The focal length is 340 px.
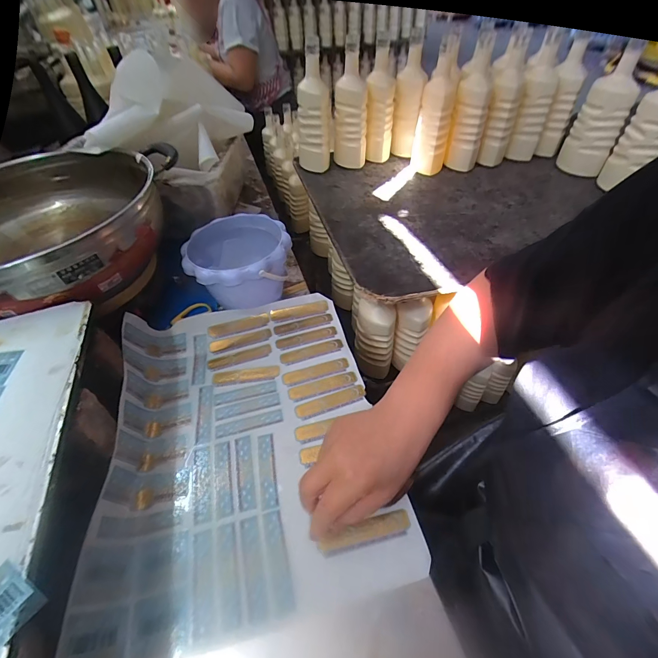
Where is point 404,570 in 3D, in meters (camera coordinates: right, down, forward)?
(0.071, 0.225, 0.318)

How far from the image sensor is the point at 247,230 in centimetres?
56.5

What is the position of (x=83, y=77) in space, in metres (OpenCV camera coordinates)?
(-0.594, -0.609, 0.826)

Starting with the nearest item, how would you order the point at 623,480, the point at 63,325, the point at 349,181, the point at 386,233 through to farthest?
the point at 623,480 → the point at 63,325 → the point at 386,233 → the point at 349,181

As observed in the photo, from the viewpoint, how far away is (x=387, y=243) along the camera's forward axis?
0.639m

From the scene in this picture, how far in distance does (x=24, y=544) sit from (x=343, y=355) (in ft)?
1.189

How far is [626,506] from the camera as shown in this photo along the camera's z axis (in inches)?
7.09

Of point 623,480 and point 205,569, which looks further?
point 205,569

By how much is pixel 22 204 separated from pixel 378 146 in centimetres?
75.5

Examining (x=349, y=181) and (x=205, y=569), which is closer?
(x=205, y=569)

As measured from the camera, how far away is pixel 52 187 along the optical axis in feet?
1.744

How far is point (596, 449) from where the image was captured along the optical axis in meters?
0.198

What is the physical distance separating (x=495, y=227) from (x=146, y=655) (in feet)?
2.556

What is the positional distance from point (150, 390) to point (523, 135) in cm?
99.9

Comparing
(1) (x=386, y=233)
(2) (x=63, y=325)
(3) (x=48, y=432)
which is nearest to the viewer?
(3) (x=48, y=432)

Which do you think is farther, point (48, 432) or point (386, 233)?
point (386, 233)

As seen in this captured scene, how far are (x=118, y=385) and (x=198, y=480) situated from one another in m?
0.145

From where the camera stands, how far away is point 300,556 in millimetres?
330

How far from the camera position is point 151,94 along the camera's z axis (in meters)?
0.545

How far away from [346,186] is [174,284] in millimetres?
459

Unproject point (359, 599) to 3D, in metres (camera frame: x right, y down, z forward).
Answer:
(0.028, 0.247, 0.312)

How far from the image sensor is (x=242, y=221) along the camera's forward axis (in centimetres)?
55.1

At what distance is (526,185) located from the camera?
0.776 m
